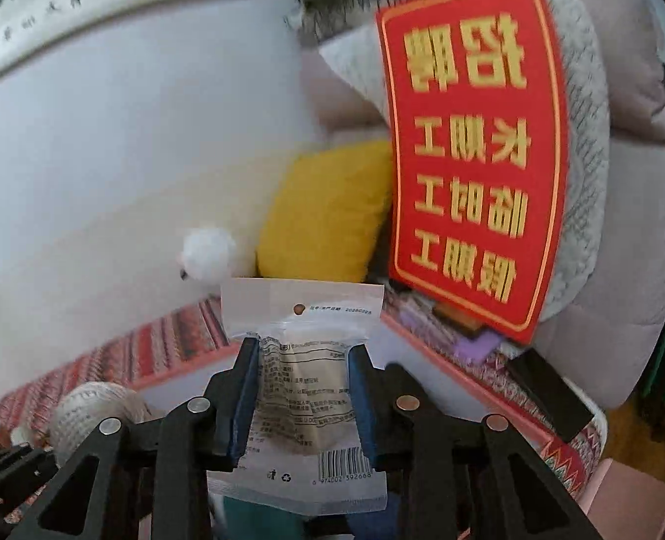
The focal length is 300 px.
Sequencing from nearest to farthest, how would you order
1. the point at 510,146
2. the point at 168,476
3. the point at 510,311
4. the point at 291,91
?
the point at 168,476 < the point at 510,146 < the point at 510,311 < the point at 291,91

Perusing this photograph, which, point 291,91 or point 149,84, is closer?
point 149,84

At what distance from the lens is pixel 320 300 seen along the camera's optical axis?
116 mm

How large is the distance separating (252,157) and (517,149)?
0.68 m

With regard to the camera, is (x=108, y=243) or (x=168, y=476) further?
(x=108, y=243)

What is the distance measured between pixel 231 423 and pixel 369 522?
21.5cm

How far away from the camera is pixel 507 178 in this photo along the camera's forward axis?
14.16 inches

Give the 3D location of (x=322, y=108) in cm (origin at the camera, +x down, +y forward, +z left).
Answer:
(-45.0, 76.2, 1.8)

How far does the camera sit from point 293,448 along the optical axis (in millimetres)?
93

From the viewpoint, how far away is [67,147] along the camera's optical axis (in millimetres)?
499

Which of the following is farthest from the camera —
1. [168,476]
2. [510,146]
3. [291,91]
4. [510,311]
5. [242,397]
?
[291,91]

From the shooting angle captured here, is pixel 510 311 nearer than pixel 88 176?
Yes

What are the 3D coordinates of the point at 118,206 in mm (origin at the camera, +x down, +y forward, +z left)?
(-165, 620, 536)

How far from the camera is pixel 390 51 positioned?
0.43 metres

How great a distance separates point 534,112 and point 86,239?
0.94 meters

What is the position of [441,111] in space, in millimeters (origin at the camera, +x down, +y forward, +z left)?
(-246, 408, -175)

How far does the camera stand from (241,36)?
2.167 ft

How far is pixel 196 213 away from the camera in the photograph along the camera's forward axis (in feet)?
2.44

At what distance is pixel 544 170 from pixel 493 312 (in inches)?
9.16

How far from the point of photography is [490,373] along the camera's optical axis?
40.5cm

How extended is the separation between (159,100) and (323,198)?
510mm

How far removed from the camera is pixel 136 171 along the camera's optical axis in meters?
0.62

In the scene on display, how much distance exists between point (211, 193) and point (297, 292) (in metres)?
0.74
